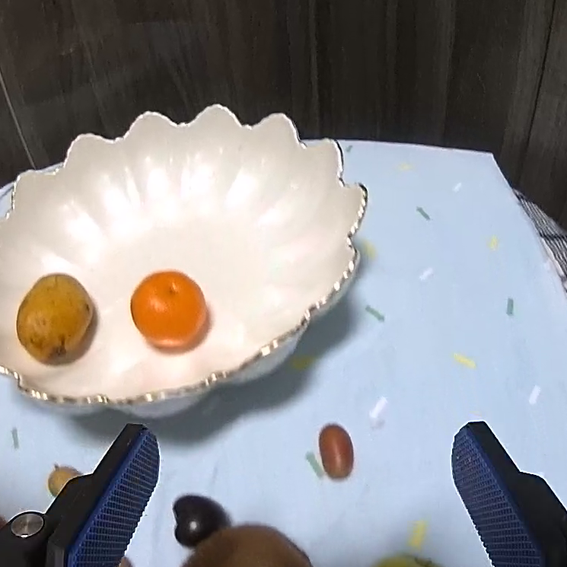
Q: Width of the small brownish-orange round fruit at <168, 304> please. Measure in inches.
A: Probably around 1.8in.
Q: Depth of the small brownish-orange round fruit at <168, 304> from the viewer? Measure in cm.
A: Somewhere near 26.6cm.
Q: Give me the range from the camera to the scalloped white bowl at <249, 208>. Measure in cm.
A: 37.1cm, roughly.
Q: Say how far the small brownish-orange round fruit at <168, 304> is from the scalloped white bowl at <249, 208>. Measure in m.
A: Around 0.134m, point to point.
